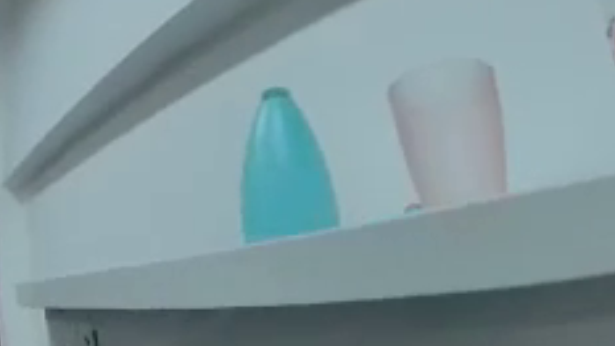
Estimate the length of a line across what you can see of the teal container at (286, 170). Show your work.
Physical span ≈ 6.4 cm
Edges: (245, 169), (322, 154)
Apparent span = √((322 − 245)² + (169 − 154)²) = 78 px
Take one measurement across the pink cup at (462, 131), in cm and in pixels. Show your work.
Physical span ≈ 6.9 cm
Edges: (400, 144), (503, 123)
Apparent span = √((503 − 400)² + (144 − 123)²) = 105 px
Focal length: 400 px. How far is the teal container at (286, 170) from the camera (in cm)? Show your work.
Distance = focal length × physical span / apparent span = 400 × 6.4 / 78 = 32.8 cm
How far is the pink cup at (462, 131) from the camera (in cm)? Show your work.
Distance = focal length × physical span / apparent span = 400 × 6.9 / 105 = 26.3 cm
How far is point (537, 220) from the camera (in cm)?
9.1
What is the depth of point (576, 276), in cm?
8.5
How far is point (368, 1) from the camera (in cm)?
89.2
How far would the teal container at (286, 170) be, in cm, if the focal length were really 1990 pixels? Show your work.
Distance = focal length × physical span / apparent span = 1990 × 6.4 / 78 = 163.3 cm
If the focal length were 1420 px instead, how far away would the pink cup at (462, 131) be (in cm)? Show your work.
Distance = focal length × physical span / apparent span = 1420 × 6.9 / 105 = 93.3 cm
